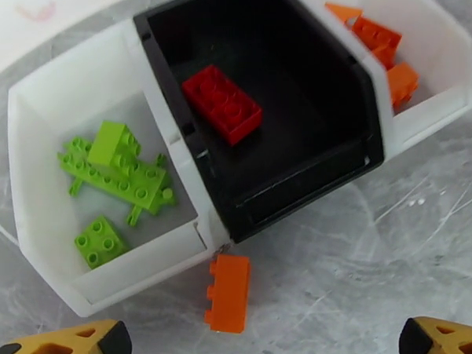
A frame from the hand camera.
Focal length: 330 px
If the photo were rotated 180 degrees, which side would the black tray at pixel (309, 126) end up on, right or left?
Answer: left
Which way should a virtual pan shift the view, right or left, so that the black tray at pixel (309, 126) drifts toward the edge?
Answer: left
